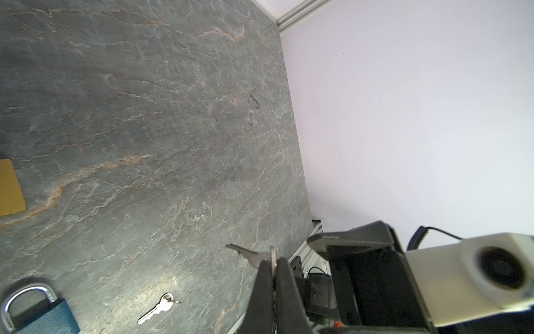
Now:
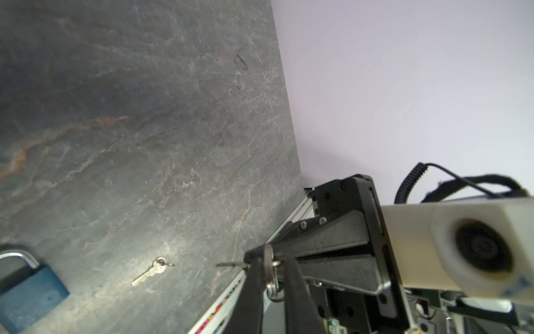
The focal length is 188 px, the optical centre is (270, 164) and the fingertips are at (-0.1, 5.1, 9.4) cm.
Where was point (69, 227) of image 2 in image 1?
[88, 261]
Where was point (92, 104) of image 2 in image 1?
[122, 145]
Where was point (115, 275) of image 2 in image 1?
[123, 311]
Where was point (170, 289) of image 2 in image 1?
[174, 329]
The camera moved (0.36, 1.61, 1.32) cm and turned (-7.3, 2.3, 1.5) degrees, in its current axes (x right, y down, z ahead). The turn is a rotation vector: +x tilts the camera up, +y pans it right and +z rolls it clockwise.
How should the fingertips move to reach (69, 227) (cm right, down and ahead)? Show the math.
Same point in image 1: (88, 261)
Lens distortion: small
With the camera's turn undone = (88, 261) rotated by (7.3, -2.3, -1.5) degrees = (86, 240)
Shift in x = 86 - 69 = 17 px
Pixels from centre = 86 - 270 = -184 px
Depth = (focal length * move right - pixels from centre * move ahead) / shift = (188 * 0.36 - (-184) * 1.32) / 17 = (67.68 - (-242.88)) / 17 = 310.56 / 17 = 18.3 cm
Right of the camera: about -19.6 cm
Down from the camera: about 5.7 cm
Offset = (right, down, depth) - fingertips = (-19.6, 5.7, 18.3) - (-0.1, 5.1, 9.4) = (-19.5, 0.6, 8.9) cm
Would closing now pinch that exact spot? no
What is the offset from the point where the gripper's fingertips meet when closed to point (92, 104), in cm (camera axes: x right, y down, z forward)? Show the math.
Same point in image 1: (122, 145)
Lens distortion: small, but non-square pixels can throw off triangulation
Estimated depth: about 21.4 cm
Right of the camera: about -20.3 cm
Down from the camera: about -6.4 cm
Offset = (right, down, depth) - fingertips = (-20.3, -6.4, 21.4) - (-0.1, 5.1, 9.4) = (-20.2, -11.5, 12.0) cm
Would closing now pinch that exact spot? no
